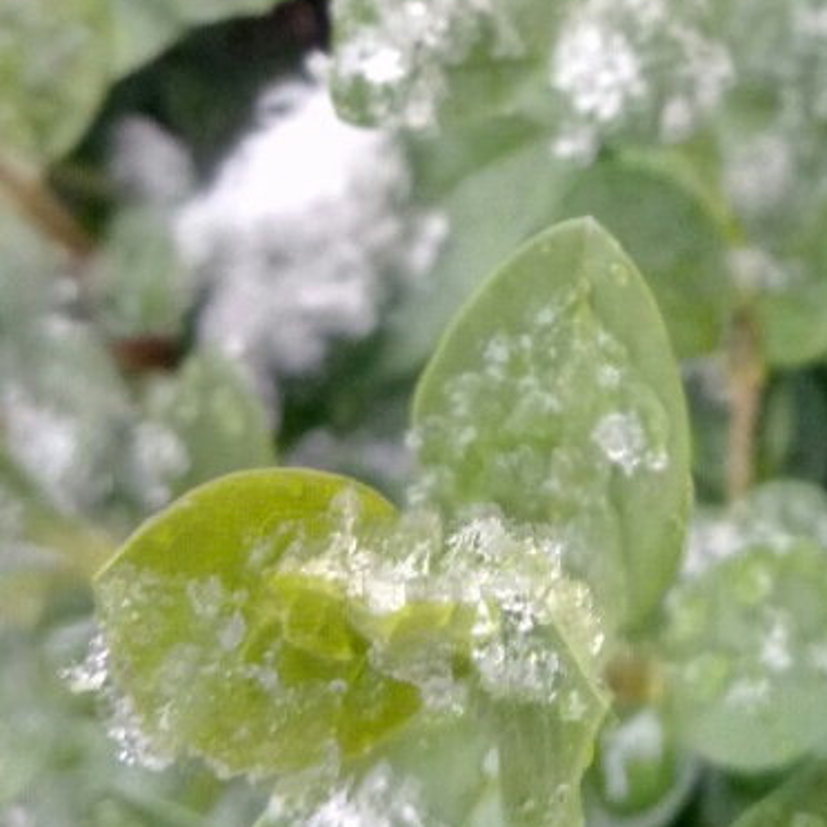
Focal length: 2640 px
Tell me the distance from the viewpoint to the pale green leaf at (565,414). Tell me briefly.
Answer: It's roughly 16.5 cm from the lens.
Looking at this photo, what's the depth of point (630,394)? Tell me briefly.
Answer: 16.3 cm or so.
Does point (563,18) fall at a range of less than 30 cm from the camera?
Answer: yes
What is the depth value of point (194,632)? Tell me briefly.
Answer: Roughly 15.3 cm from the viewpoint.
Is point (790,570) at less than 30 cm from the camera?
Answer: yes
How far is point (563,18) to point (630,394)? Tell me briefly.
Answer: approx 3.2 cm
distance from point (194,632) to the pale green leaf at (565,414)? Tell me briefly.
Answer: It's about 2.7 cm.
